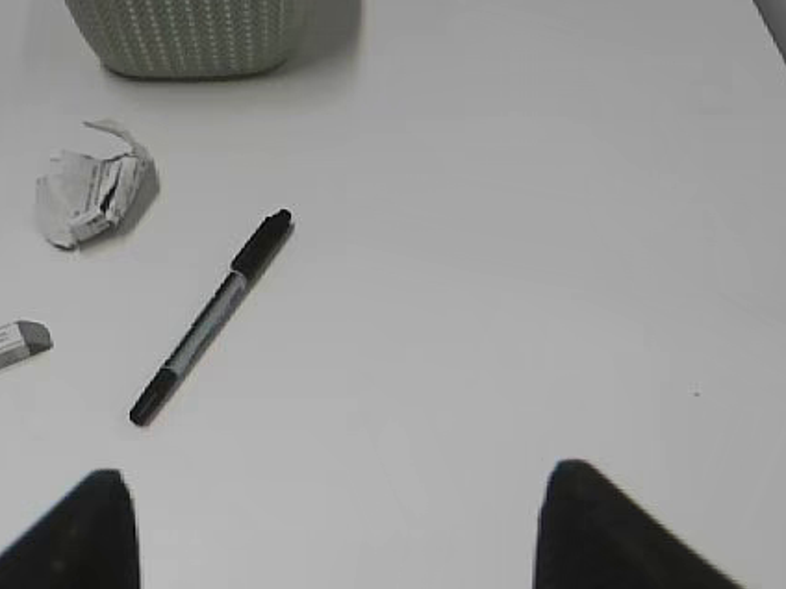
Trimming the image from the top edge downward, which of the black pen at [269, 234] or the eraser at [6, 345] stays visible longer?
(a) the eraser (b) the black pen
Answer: a
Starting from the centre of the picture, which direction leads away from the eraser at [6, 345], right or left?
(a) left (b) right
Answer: b
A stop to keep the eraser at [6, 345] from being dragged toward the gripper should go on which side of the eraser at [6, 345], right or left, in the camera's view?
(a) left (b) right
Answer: b
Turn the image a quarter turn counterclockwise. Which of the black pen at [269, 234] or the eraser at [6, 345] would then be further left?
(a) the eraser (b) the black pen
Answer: b
